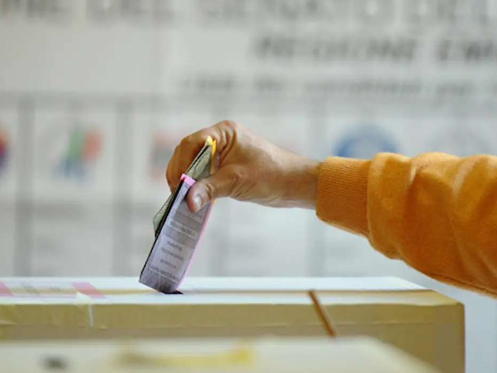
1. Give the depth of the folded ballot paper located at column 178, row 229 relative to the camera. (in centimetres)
106.5cm
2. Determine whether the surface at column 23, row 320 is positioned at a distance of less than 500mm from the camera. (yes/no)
no
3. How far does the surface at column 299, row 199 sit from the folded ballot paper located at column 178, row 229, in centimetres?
19.9cm
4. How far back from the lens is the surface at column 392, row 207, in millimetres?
1075mm
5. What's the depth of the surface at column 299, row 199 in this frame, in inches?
47.6in
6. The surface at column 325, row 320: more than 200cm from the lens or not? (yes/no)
no
